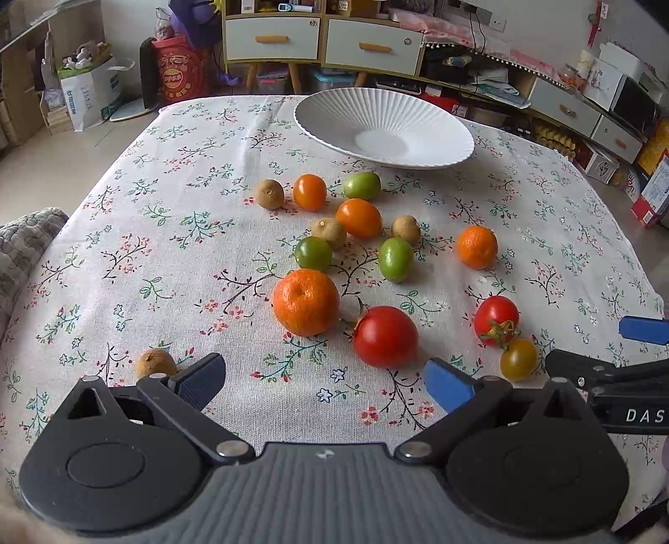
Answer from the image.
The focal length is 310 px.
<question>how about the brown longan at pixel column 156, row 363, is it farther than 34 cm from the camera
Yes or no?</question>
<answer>no</answer>
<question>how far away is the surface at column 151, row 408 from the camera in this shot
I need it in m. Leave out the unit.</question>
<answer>0.077</answer>
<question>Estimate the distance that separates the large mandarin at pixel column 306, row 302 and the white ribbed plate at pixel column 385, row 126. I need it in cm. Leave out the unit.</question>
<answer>29.4</answer>
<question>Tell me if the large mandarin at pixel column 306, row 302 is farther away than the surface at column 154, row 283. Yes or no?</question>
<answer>no</answer>
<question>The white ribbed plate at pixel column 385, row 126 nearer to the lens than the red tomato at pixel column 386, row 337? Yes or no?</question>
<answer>no</answer>
